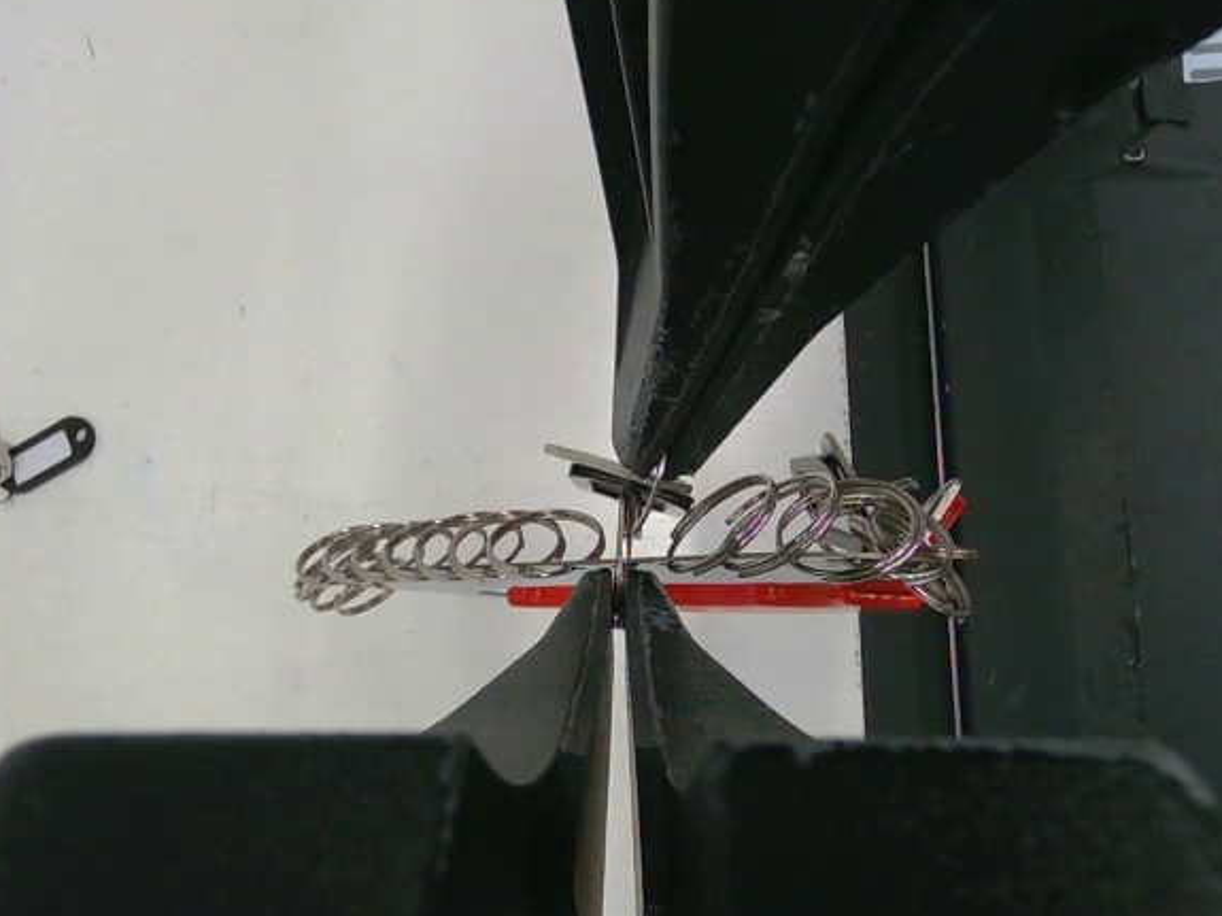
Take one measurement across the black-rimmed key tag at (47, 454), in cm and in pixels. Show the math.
Physical size ~ 4.1 cm
Edges: (13, 473), (93, 429)
Size in the image = sqrt((93 - 13)**2 + (473 - 429)**2) = 91 px
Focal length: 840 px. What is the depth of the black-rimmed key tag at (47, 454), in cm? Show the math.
Depth = focal length * physical size / size in the image = 840 * 4.1 / 91 = 37.8 cm
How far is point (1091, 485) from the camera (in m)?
0.311
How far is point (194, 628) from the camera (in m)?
0.348
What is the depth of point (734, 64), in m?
0.068
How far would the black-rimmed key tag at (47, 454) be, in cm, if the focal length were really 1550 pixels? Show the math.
Depth = focal length * physical size / size in the image = 1550 * 4.1 / 91 = 69.8 cm
